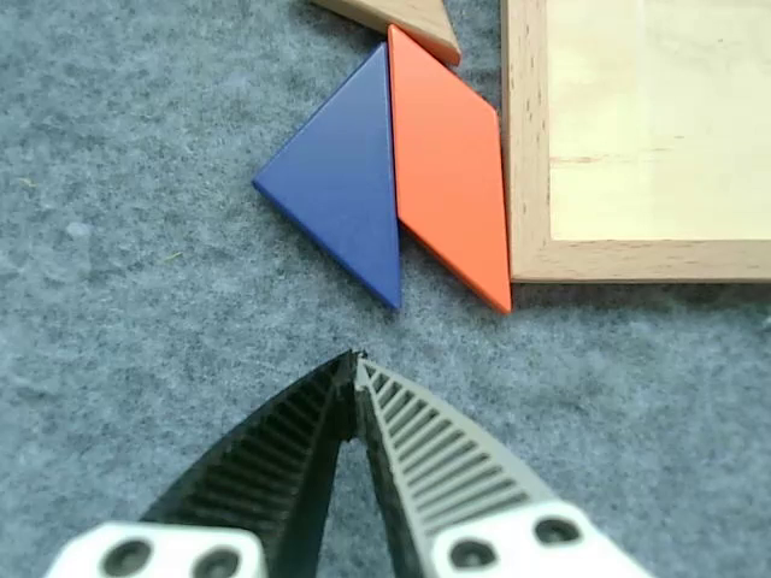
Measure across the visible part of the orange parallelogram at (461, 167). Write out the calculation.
True size ≈ 2.5 cm
Endpoints: (395, 173), (500, 165)
Apparent size = √((500 − 395)² + (173 − 165)²) = 105 px
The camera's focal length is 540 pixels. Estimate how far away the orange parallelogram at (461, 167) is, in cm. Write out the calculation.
Depth = focal length × true size / apparent size = 540 × 2.5 / 105 = 12.9 cm
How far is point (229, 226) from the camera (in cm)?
13.6
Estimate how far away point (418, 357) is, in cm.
13.2
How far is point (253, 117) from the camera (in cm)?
13.9
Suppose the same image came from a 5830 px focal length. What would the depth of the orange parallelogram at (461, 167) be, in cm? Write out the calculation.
Depth = focal length × true size / apparent size = 5830 × 2.5 / 105 = 138.8 cm
